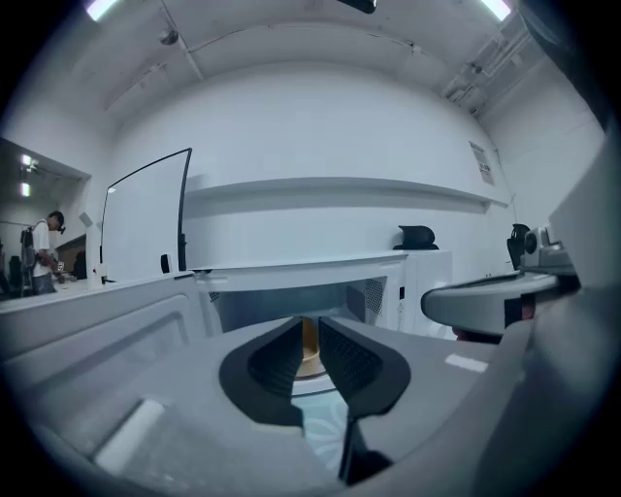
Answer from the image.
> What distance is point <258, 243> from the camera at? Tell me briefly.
Point <258, 243> sits 0.998 m from the camera.
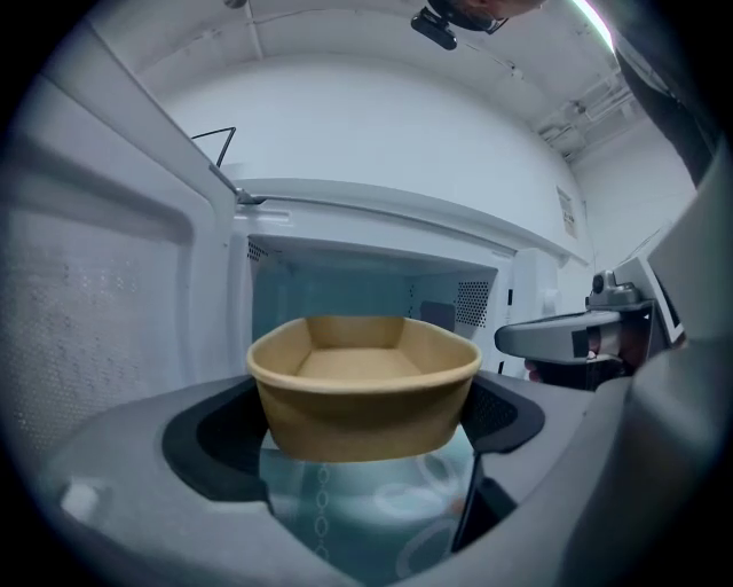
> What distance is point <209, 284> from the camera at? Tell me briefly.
Point <209, 284> sits 0.084 m from the camera.
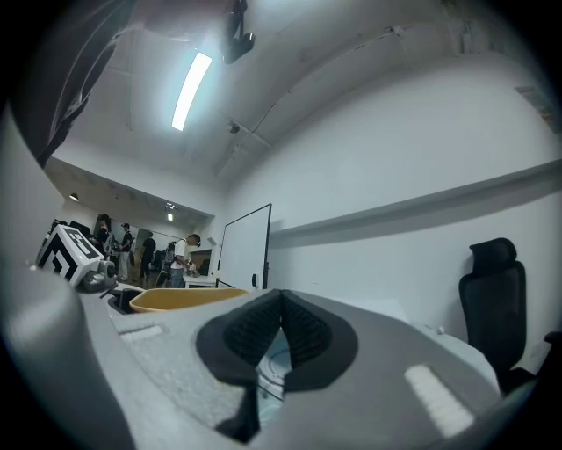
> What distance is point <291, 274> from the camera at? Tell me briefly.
Point <291, 274> sits 1.270 m from the camera.
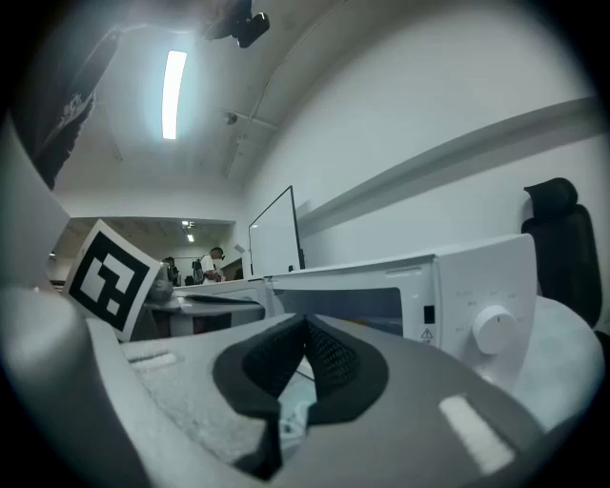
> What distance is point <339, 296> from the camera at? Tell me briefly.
Point <339, 296> sits 0.493 m from the camera.
